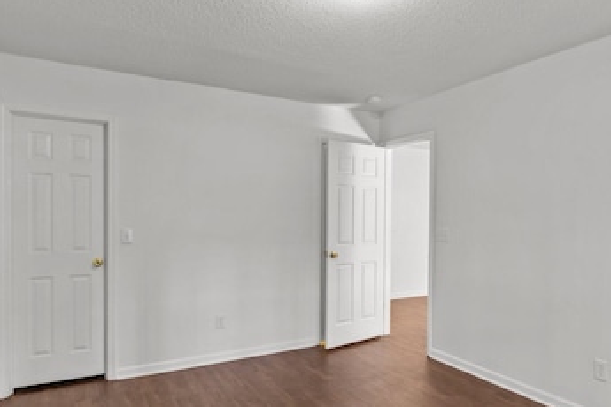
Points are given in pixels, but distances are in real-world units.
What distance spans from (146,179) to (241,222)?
34.6 inches

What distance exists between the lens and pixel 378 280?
4.80 m

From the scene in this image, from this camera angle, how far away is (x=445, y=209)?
3.99m

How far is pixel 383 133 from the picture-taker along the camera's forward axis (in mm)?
4952

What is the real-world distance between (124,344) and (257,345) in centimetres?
113

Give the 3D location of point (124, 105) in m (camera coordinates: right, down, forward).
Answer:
(-1.40, -0.77, 3.90)

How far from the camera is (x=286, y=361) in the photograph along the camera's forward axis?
408 centimetres

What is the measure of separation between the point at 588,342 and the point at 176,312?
319 centimetres

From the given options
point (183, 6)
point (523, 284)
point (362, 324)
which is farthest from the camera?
point (362, 324)

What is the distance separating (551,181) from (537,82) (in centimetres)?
74

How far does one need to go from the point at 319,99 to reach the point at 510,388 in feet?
10.1

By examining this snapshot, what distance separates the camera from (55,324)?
146 inches

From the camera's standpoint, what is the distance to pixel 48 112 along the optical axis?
144 inches

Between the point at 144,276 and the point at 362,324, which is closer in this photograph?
the point at 144,276

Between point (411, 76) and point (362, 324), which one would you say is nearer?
point (411, 76)

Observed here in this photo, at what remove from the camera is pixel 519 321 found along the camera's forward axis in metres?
3.20

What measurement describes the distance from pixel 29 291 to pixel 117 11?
2.17m

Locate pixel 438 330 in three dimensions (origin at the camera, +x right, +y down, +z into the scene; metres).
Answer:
(1.24, 1.17, 4.00)

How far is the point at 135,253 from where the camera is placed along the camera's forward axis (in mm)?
3898

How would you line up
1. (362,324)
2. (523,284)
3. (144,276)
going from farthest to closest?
(362,324), (144,276), (523,284)

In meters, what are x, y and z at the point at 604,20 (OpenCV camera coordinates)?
(1.75, -1.06, 2.50)

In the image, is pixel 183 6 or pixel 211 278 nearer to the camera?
pixel 183 6

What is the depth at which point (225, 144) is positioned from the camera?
14.0ft
